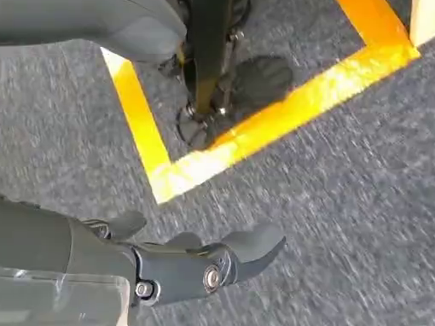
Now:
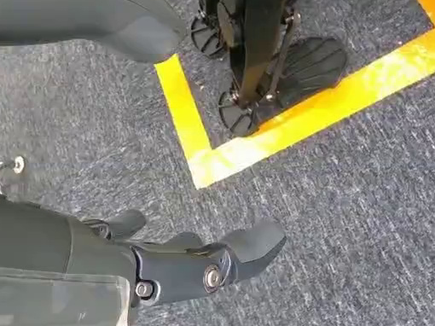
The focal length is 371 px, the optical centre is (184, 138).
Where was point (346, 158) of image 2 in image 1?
[295, 166]
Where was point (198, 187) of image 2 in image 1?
[158, 201]
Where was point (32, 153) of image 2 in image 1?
out of view
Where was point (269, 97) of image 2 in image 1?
[223, 112]
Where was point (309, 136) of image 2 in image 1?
[261, 148]
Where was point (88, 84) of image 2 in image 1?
[48, 104]
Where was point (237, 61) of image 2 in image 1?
[190, 77]
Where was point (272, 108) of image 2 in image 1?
[226, 122]
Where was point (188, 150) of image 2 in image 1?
[148, 165]
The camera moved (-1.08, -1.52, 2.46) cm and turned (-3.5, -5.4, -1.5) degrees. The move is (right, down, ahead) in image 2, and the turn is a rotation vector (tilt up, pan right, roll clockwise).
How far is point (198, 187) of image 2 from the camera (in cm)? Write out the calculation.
Same point in image 1: (158, 201)
Lens distortion: small
Corrected for the turn = (158, 201) rotated by (3.5, 5.4, 1.5) degrees = (192, 178)
Parallax in y = 178 - 187 = -9 px, too small to triangulate
Estimated depth ≈ 70.6 cm
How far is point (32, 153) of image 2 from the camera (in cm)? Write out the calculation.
Same point in image 1: out of view, so can't triangulate
Estimated depth ≈ 99.0 cm
